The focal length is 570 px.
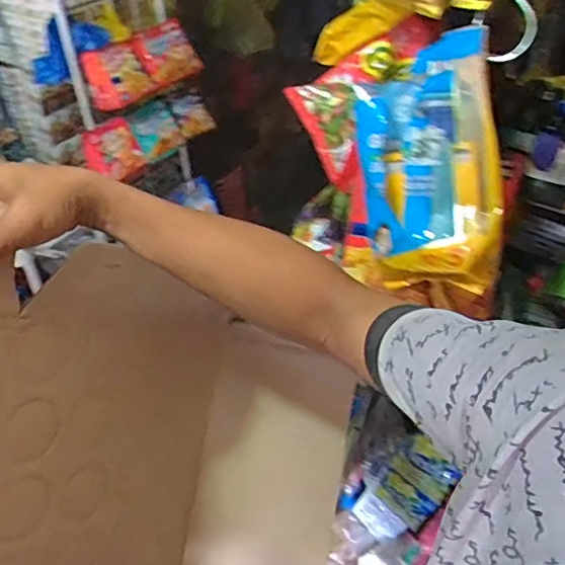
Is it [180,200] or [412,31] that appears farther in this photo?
[180,200]

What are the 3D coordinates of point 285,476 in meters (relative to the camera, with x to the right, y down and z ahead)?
(0.003, 0.231, 0.684)

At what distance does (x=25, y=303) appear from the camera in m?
0.450

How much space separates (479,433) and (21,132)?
1.527 m

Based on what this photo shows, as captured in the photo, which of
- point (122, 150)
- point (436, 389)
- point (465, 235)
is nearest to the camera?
point (436, 389)

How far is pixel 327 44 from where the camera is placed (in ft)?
2.020

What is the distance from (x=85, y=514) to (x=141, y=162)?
40.58 inches

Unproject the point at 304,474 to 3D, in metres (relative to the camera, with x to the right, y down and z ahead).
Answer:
(0.026, 0.228, 0.681)

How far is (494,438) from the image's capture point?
309mm

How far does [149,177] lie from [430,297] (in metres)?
1.198

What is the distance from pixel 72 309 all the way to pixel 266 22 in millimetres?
2049

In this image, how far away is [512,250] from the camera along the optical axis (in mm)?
762

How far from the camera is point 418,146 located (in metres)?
0.536

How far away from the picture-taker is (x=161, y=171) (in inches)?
64.96

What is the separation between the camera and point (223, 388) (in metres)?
0.677

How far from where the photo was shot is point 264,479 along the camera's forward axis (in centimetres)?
68.5

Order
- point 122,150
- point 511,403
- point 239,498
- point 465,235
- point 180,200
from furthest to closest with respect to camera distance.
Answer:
point 180,200 > point 122,150 > point 239,498 > point 465,235 > point 511,403

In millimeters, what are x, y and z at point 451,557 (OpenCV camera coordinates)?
(98, 159, 332)

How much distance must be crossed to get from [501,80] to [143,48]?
1027 millimetres

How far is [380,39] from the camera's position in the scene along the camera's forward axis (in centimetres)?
57.8

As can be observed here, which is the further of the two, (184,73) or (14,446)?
(184,73)

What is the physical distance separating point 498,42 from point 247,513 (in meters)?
0.564

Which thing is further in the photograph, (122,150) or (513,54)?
(122,150)
